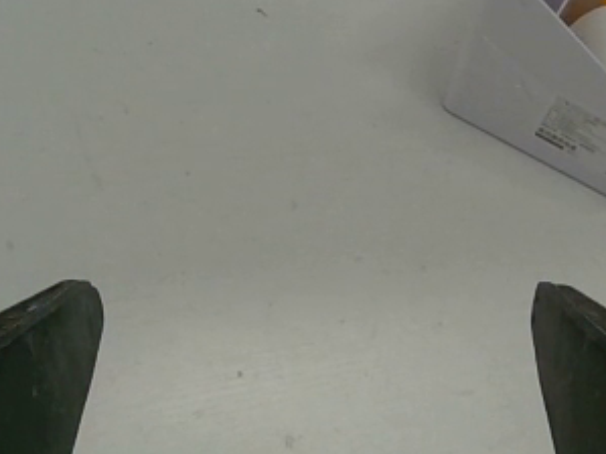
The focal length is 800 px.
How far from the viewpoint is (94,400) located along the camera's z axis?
41.3cm

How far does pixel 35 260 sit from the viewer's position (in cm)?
45.4

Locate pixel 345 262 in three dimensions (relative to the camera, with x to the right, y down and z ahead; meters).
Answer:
(0.026, 0.021, 0.481)

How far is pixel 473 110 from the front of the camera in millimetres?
551

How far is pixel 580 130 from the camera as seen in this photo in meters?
0.511

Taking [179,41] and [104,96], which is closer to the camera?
[104,96]

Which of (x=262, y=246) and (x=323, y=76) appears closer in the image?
(x=262, y=246)

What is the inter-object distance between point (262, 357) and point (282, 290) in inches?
1.74

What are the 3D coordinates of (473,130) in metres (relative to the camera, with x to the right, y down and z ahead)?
(0.121, -0.068, 0.559)

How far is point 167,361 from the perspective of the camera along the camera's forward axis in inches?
16.91

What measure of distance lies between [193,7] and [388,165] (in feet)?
0.634

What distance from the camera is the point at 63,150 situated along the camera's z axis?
0.499 m

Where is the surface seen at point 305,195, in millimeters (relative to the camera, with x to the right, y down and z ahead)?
(2, -20, 506)

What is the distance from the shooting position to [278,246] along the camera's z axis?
0.481m

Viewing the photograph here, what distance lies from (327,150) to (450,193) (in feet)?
0.284

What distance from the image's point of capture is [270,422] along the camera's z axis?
1.372 feet

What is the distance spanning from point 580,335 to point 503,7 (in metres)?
0.399

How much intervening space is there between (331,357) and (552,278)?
15.6 cm

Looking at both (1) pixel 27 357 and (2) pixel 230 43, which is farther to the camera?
(2) pixel 230 43

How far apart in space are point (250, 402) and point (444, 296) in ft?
0.442

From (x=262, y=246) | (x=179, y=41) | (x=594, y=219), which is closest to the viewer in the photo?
(x=262, y=246)

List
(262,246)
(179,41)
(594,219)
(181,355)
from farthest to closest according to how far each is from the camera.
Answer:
1. (179,41)
2. (594,219)
3. (262,246)
4. (181,355)

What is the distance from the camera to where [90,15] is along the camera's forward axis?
22.42 inches
